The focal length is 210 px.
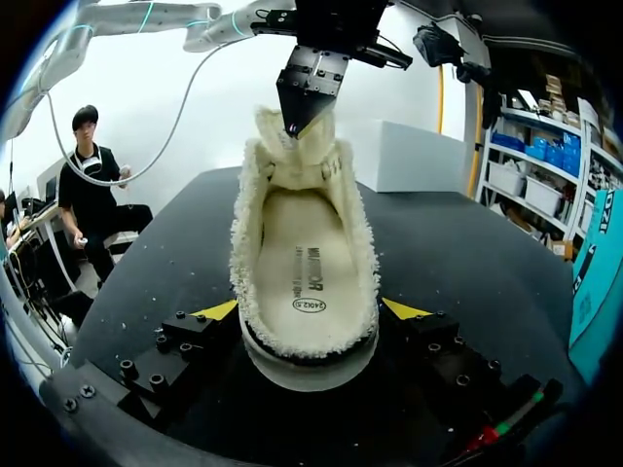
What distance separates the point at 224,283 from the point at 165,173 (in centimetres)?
153.8

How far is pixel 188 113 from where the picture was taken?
3.388ft

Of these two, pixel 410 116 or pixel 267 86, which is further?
pixel 410 116

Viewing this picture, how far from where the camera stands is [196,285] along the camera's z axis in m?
0.145

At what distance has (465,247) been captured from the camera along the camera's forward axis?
0.206 meters

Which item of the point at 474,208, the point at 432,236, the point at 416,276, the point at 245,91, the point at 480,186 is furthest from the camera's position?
the point at 480,186

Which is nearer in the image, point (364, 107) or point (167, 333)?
point (167, 333)

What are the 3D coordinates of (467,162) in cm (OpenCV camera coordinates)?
(159.6, -70.7, 159.2)

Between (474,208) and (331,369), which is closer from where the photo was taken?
(331,369)

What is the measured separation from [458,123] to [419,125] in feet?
1.716

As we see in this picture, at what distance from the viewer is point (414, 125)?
4.603 feet

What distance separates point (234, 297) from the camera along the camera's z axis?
138 millimetres

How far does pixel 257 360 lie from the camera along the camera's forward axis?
0.259 ft

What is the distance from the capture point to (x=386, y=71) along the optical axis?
1.158 meters

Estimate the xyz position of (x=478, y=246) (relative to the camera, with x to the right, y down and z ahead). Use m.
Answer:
(0.220, 0.020, 0.208)

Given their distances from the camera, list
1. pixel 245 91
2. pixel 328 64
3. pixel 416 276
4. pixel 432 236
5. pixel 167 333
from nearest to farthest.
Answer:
pixel 167 333
pixel 328 64
pixel 416 276
pixel 432 236
pixel 245 91

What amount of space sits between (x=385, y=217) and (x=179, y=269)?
262 millimetres

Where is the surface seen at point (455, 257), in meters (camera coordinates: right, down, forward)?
(0.159, 0.029, 0.189)

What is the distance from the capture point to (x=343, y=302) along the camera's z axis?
10.5 cm

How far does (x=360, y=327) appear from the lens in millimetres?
82

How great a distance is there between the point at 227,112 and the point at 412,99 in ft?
4.638

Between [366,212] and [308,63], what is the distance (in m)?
0.220

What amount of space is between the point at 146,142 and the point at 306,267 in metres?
1.654
